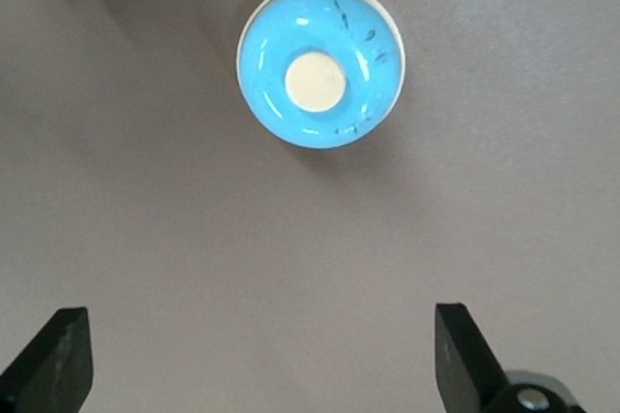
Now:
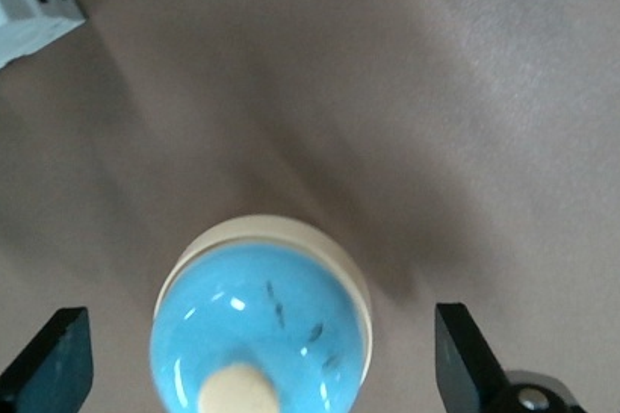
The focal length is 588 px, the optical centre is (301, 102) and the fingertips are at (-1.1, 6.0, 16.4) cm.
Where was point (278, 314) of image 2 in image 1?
[343, 19]
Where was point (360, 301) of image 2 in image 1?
[397, 34]
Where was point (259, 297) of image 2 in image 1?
[329, 8]
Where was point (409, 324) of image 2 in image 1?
[430, 62]
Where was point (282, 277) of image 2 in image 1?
out of view
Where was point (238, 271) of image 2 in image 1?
out of view
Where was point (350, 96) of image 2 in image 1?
out of view
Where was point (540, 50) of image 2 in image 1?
out of view
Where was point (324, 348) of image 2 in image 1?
[375, 47]
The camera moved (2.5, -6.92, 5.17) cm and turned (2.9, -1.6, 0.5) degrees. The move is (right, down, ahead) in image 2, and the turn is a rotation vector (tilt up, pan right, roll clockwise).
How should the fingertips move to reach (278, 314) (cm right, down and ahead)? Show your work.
Same point in image 1: (343, 19)
Lens distortion: small
Without the rotation = (343, 19) rotated by (-2.9, 1.6, -0.5) degrees = (359, 49)
Parallax in y = 49 − 314 = -265 px
Pixels from centre = 49 − 102 = -53 px
Depth = (focal length × move down − pixels from centre × move ahead) ÷ parallax = (588 × (-6.92) − (-53) × 5.17) ÷ (-265) = (-4068.96 − (-274.01)) ÷ (-265) = -3794.95 ÷ (-265) = 14.3 cm
Right of the camera = (x − centre x) × depth ÷ focal length = (278 − 301) × 14.3 ÷ 588 = -0.6 cm
Down from the camera = (y − centre y) × depth ÷ focal length = (314 − 102) × 14.3 ÷ 588 = 5.2 cm
Offset = (right, down, depth) − fingertips = (-0.6, 5.2, 14.3) − (-1.1, 6.0, 16.4) = (0.5, -0.8, -2.1) cm
Between the fingers? maybe
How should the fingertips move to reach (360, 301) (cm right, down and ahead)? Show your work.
Same point in image 1: (397, 34)
Lens distortion: small
Without the rotation = (397, 34) rotated by (-2.9, 1.6, -0.5) degrees = (413, 63)
Parallax in y = 63 − 301 = -238 px
Pixels from centre = 63 − 102 = -39 px
Depth = (focal length × move down − pixels from centre × move ahead) ÷ parallax = (588 × (-6.92) − (-39) × 5.17) ÷ (-238) = (-4068.96 − (-201.63)) ÷ (-238) = -3867.33 ÷ (-238) = 16.2 cm
Right of the camera = (x − centre x) × depth ÷ focal length = (360 − 301) × 16.2 ÷ 588 = 1.6 cm
Down from the camera = (y − centre y) × depth ÷ focal length = (301 − 102) × 16.2 ÷ 588 = 5.5 cm
Offset = (right, down, depth) − fingertips = (1.6, 5.5, 16.2) − (-1.1, 6.0, 16.4) = (2.7, -0.5, -0.2) cm
Between the fingers? maybe
